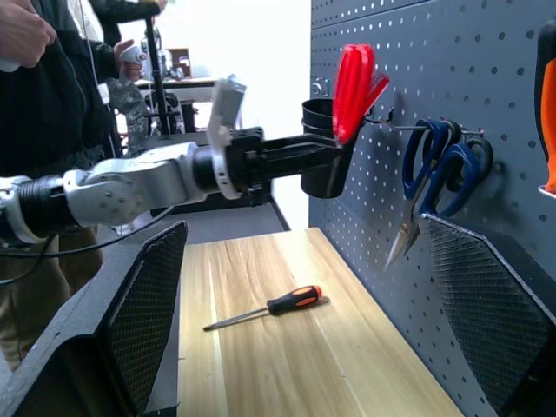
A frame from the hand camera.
### What's the range from the camera to pixel x=477, y=70 in meters? No need to be exact.
approx. 0.28 metres

### how far away is pixel x=248, y=370 from the camera in this shot
I need it in meters. No need to be exact.
approx. 0.41 metres

### Which has the larger distance to the camera, pixel x=19, y=177 or pixel x=221, y=320?
pixel x=221, y=320

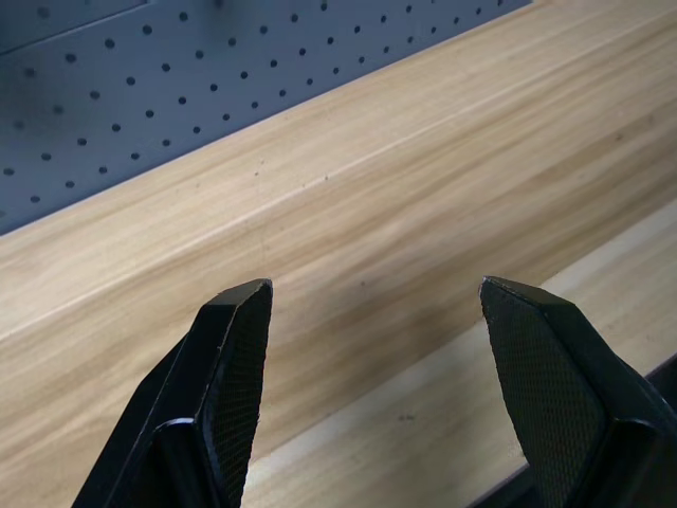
### What's the range from the camera to pixel x=538, y=300 in meters? No need to be exact.
approx. 0.08 metres

### how far away is pixel x=262, y=151 from the camera in this shot
I need it in meters. No need to be exact.
approx. 0.31 metres

### Which has the larger distance to the camera, pixel x=92, y=224 or pixel x=143, y=466?
pixel x=92, y=224

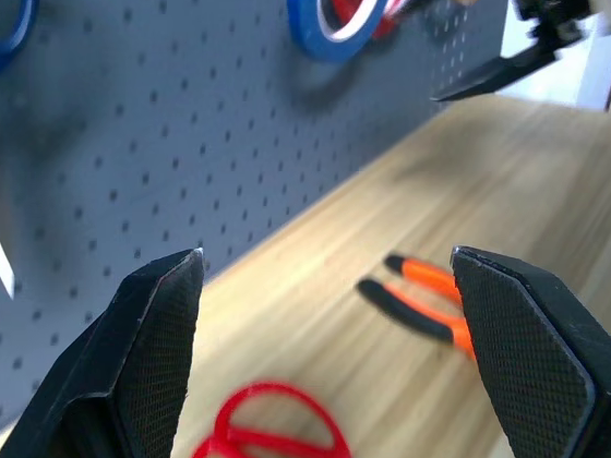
### What's the range from the camera to pixel x=414, y=444 in meters? No need to be exact.
approx. 0.25 metres

### how far away is pixel x=423, y=74 from the camera in this shot
I need it in meters. No need to be exact.
approx. 0.53 metres

### Which has the larger distance to the camera, pixel x=343, y=341 or pixel x=596, y=189?
pixel x=596, y=189

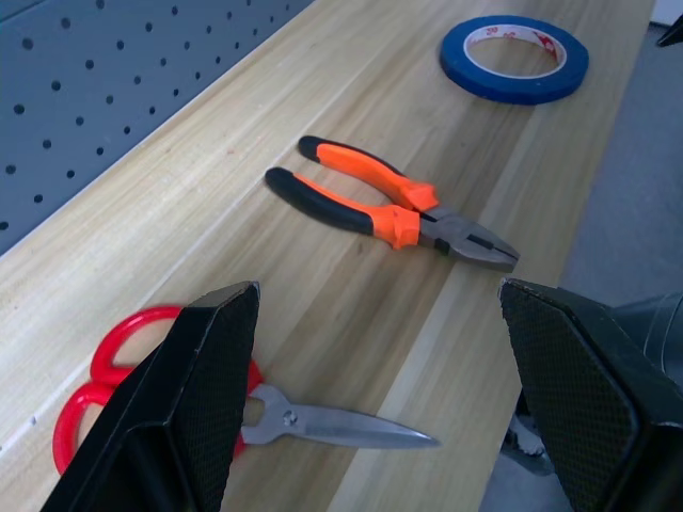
### What's the range from the camera to pixel x=552, y=143 in meters? No need to be exact.
approx. 0.29 metres

### how far away is pixel x=498, y=222 from the camera in this shot
I need it in meters. No need to be exact.
approx. 0.25 metres

### Which has the larger distance to the camera, pixel x=402, y=54 or pixel x=167, y=268?
pixel x=402, y=54

